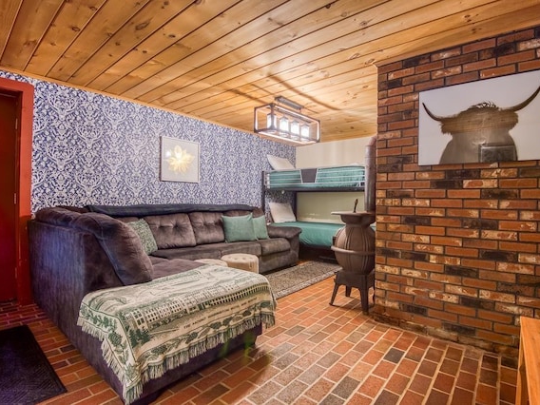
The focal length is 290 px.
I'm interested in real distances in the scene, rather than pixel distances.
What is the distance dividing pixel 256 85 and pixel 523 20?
232 centimetres

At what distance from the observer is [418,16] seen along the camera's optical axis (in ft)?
6.41

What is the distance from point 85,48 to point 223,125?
106 inches

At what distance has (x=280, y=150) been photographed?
6350 millimetres

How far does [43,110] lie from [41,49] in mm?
817

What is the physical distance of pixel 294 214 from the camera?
643 cm

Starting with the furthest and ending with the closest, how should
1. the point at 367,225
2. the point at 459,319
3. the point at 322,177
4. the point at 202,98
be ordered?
the point at 322,177, the point at 202,98, the point at 367,225, the point at 459,319

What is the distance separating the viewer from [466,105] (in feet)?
7.14

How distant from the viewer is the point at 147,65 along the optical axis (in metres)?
2.81

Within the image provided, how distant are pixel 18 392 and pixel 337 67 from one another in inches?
132

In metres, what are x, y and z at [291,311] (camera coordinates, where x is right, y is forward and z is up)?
(0.22, 2.84, -1.08)

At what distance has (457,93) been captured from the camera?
2209mm

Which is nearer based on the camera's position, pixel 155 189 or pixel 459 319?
pixel 459 319

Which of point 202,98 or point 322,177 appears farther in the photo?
point 322,177

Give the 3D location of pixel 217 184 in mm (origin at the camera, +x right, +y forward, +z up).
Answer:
(-901, 4976, 305)

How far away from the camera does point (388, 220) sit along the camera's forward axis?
2586 mm

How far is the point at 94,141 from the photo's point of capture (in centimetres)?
349

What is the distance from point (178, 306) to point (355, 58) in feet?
8.14

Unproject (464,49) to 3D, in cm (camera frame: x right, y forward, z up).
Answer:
(151, 219, 119)

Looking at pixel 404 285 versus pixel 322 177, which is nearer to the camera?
pixel 404 285

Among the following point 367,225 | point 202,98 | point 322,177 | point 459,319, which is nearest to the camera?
point 459,319

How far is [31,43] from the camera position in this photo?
243 cm

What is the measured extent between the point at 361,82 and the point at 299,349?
8.97ft
